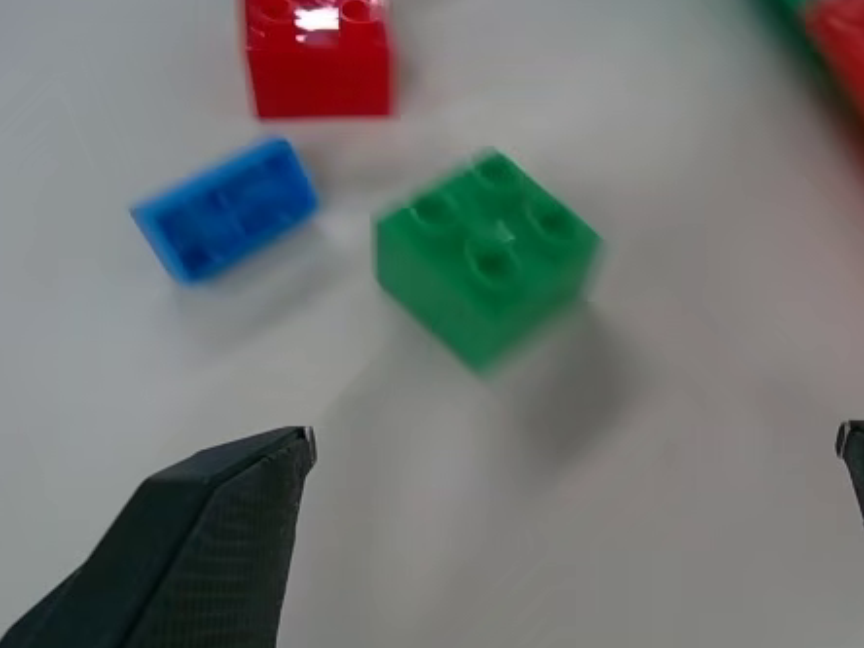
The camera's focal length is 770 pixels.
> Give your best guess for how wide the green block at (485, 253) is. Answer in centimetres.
about 3.8 cm
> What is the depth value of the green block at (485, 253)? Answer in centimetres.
about 15.1 cm
